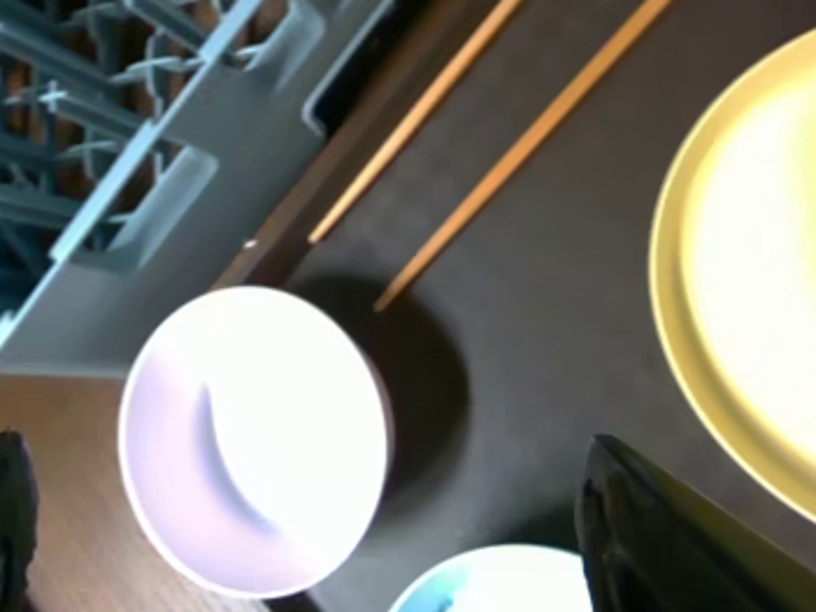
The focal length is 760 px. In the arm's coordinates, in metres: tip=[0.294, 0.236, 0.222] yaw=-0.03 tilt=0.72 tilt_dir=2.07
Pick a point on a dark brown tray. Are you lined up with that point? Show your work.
Dark brown tray: at (514, 347)
Going straight down, the gripper lands at: (532, 409)
Offset right in the image ≈ -0.006 m
Offset up in the image ≈ 0.024 m
Image right, in the arm's axes = (cos(yaw), sin(yaw)) = (cos(-0.03), sin(-0.03)) = (1.000, -0.030)
Image up, in the arm's axes = (-sin(yaw), cos(yaw)) = (0.030, 1.000)
Move = offset right × image right + offset up × image up = -0.006 × (1.000, -0.030) + 0.024 × (0.030, 1.000) = (-0.005, 0.024) m
Goal = tip + move = (0.294, 0.236) + (-0.005, 0.024) = (0.289, 0.260) m
Length of the move = √((-0.005)² + 0.024²) = 0.025 m
Lined up (within 0.02 m)? 0.025 ≥ 0.02, so no
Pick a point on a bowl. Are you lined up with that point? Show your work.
Bowl: at (254, 422)
Going straight down, the gripper lands at: (532, 409)
Offset right in the image ≈ -0.122 m
Offset up in the image ≈ -0.010 m
Image right, in the arm's axes = (cos(yaw), sin(yaw)) = (cos(-0.03), sin(-0.03)) = (1.000, -0.030)
Image up, in the arm's axes = (-sin(yaw), cos(yaw)) = (0.030, 1.000)
Move = offset right × image right + offset up × image up = -0.122 × (1.000, -0.030) + (-0.010) × (0.030, 1.000) = (-0.122, -0.006) m
Goal = tip + move = (0.294, 0.236) + (-0.122, -0.006) = (0.172, 0.230) m
Length of the move = √((-0.122)² + (-0.006)²) = 0.122 m
Lined up (within 0.02 m)? 0.122 ≥ 0.02, so no
